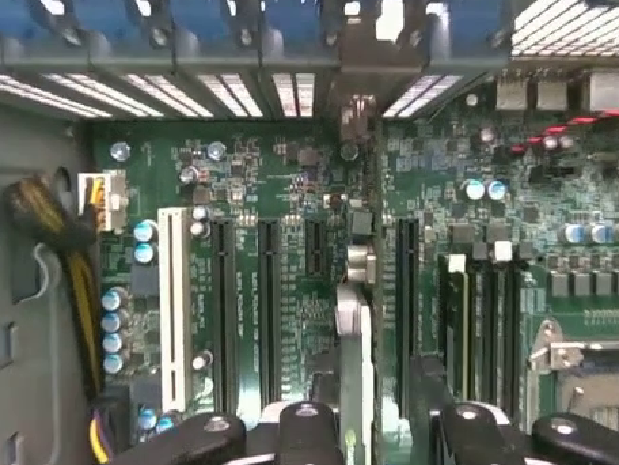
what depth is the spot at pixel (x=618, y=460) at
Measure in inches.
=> About 3.3in from the camera.
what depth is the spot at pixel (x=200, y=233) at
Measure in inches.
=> About 9.1in from the camera.
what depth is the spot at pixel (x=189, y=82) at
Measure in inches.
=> About 6.0in from the camera.
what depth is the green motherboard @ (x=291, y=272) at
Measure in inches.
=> About 9.5in from the camera.
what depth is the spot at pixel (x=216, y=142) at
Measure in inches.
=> About 9.3in from the camera.
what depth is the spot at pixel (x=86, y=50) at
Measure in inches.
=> About 5.0in from the camera.
